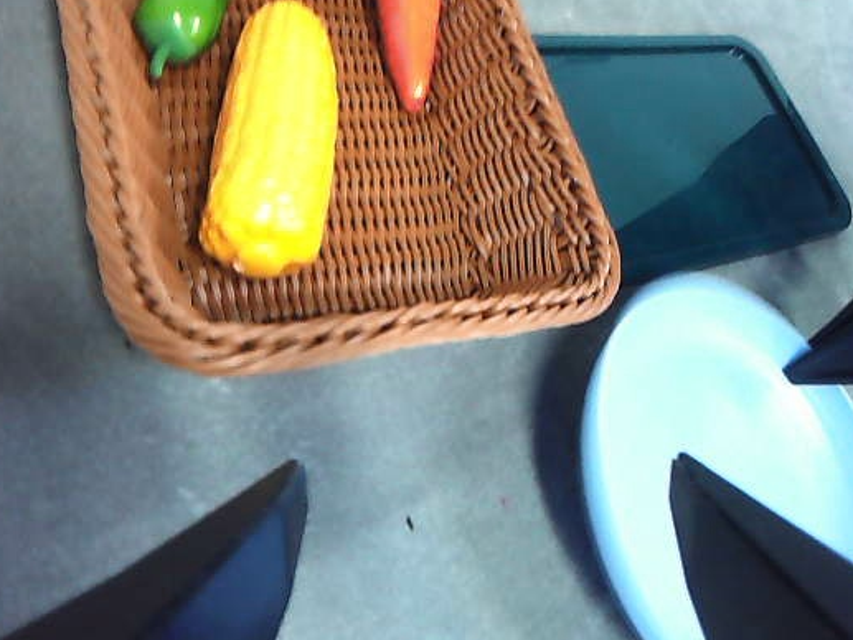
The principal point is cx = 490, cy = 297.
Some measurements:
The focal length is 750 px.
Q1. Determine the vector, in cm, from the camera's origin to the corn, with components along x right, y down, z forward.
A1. (-8.2, -6.2, 28.2)

